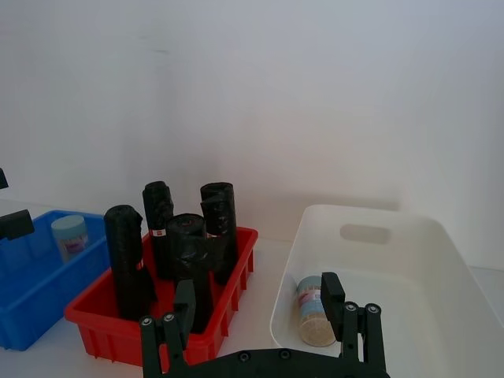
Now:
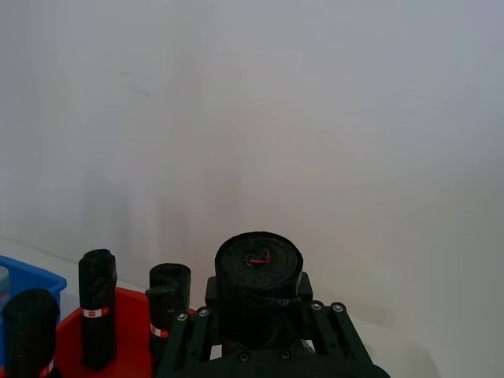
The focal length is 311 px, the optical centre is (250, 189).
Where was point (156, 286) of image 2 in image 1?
[208, 197]
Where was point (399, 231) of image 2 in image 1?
[400, 133]
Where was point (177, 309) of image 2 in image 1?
[226, 215]
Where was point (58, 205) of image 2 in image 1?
[105, 168]
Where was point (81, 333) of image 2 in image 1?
[152, 253]
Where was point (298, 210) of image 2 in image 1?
[312, 131]
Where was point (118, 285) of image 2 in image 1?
hidden
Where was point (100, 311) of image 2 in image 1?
[164, 230]
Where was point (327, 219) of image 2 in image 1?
[337, 134]
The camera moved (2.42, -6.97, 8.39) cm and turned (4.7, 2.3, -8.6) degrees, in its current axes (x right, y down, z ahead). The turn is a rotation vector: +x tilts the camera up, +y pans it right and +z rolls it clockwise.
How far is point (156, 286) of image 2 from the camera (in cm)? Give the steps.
In image 1: (208, 197)
Lens distortion: small
Without the rotation = (208, 197) rotated by (-4.7, -2.3, 8.6) degrees = (192, 215)
Parallax in y = 215 - 286 = -71 px
Pixels from centre = 215 - 189 = 26 px
Depth = (focal length * move down - pixels from centre * move ahead) / parallax = (311 * (-6.97) - 26 * 8.39) / (-71) = (-2167.67 - 218.14) / (-71) = -2385.81 / (-71) = 33.6 cm
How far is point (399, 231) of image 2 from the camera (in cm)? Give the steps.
In image 1: (400, 133)
Lens distortion: small
Without the rotation = (400, 133) rotated by (-4.7, -2.3, 8.6) degrees = (388, 181)
Parallax in y = 181 - 231 = -50 px
Pixels from centre = 181 - 189 = -8 px
Depth = (focal length * move down - pixels from centre * move ahead) / parallax = (311 * (-6.97) - (-8) * 8.39) / (-50) = (-2167.67 - (-67.12)) / (-50) = -2100.55 / (-50) = 42.0 cm
